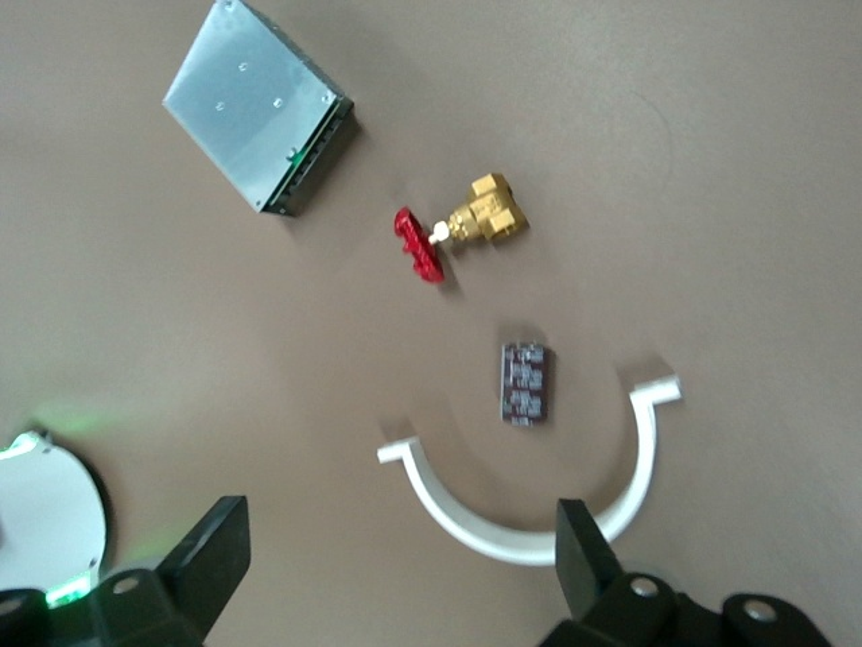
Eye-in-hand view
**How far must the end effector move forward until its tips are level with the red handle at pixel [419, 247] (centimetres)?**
About 15.9 centimetres, forward only.

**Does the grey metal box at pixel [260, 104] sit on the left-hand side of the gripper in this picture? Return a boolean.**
true

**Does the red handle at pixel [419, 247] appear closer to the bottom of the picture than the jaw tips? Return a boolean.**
False.

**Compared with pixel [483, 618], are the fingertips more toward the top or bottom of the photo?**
The fingertips are closer to the top edge than pixel [483, 618].

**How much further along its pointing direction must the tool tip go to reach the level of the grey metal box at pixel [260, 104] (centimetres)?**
I'd say 21.3 centimetres.

